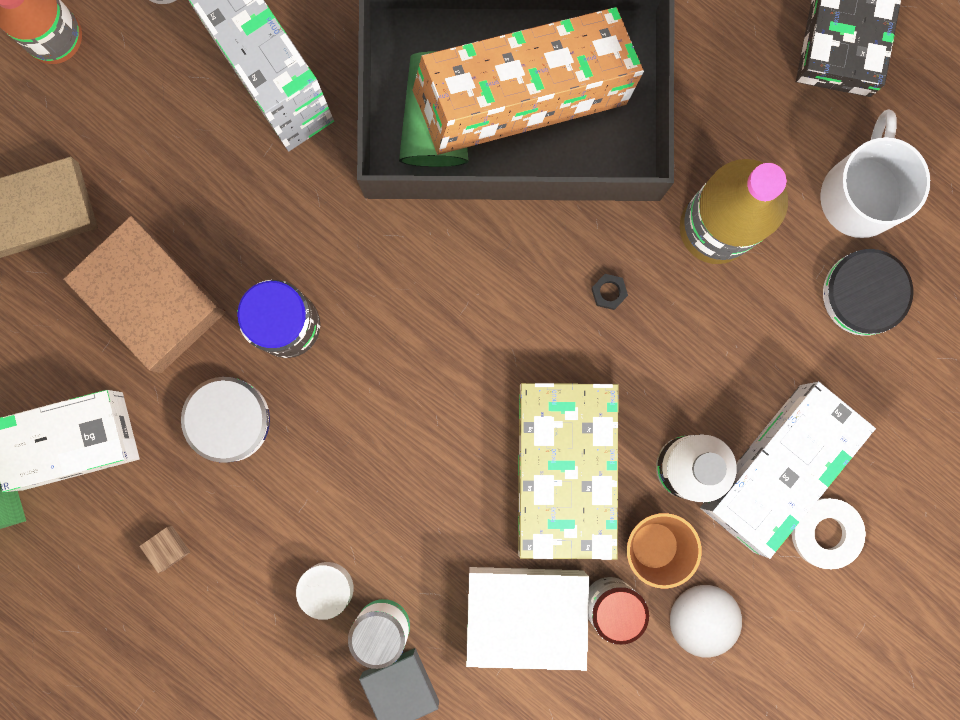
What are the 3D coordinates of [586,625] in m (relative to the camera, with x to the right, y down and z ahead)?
(0.102, 0.254, 1.628)

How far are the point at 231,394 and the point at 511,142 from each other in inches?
14.97

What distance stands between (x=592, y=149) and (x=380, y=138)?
216 millimetres

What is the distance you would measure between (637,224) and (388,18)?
1.081ft

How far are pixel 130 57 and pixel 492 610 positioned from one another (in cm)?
66.9

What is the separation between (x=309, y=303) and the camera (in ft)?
5.375

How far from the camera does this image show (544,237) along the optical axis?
5.681ft

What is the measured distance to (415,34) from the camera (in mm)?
1738

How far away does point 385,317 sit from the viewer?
172.6cm

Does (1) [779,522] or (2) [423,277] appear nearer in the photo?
(1) [779,522]

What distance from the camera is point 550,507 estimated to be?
1647 mm

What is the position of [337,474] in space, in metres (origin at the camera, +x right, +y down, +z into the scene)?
(-0.144, 0.115, 1.718)

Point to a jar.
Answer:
(278, 319)

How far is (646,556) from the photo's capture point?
5.615 feet

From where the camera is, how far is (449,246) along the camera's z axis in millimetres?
1730

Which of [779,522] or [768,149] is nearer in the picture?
[779,522]

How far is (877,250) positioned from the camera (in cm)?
170.0

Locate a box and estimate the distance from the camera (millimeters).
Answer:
(789,468), 1625 millimeters
